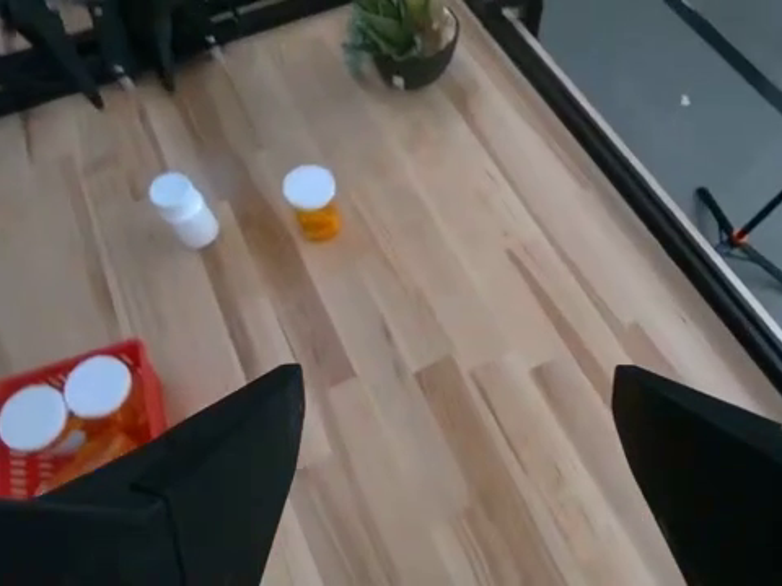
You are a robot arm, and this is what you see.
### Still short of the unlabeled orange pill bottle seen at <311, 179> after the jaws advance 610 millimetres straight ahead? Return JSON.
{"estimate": false}

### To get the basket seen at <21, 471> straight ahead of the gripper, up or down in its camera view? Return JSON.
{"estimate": "down"}

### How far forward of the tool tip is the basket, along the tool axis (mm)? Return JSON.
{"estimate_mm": 221}

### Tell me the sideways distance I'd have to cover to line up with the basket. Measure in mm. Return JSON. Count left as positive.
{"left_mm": 302}

